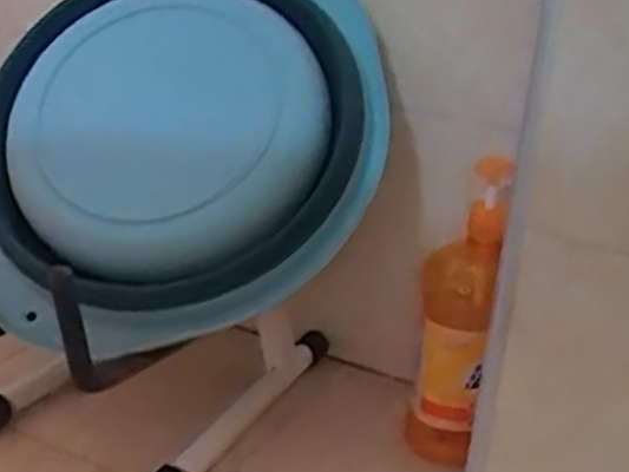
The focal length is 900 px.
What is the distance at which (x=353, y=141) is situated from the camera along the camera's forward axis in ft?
2.424

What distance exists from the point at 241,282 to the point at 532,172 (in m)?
0.239

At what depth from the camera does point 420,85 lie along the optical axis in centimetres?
82.2

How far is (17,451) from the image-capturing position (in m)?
0.820

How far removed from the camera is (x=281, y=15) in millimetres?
782

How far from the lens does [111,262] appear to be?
71.8cm

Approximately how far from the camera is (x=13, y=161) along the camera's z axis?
77.9 centimetres

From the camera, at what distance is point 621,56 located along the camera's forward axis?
1.638ft

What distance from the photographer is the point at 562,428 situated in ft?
2.134

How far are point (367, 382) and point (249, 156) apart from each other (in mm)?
299

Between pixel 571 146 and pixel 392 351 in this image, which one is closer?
pixel 571 146

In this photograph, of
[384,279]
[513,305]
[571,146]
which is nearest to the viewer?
[571,146]

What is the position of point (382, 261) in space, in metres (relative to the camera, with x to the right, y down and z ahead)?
(0.068, 0.025, 0.897)

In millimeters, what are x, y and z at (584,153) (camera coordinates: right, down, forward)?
(161, -49, 538)

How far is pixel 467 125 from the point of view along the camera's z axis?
76.8 centimetres

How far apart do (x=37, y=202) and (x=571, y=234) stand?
1.428ft

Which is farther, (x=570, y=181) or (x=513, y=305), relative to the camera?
(x=513, y=305)

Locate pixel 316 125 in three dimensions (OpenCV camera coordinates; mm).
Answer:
(2, -91, 744)

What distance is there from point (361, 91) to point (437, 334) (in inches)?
8.51

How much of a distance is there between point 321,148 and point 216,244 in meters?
0.116

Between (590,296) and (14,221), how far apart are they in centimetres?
46.7

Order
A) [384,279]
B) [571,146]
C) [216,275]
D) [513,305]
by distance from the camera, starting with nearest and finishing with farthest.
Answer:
[571,146] < [513,305] < [216,275] < [384,279]

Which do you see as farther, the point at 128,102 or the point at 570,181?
the point at 128,102
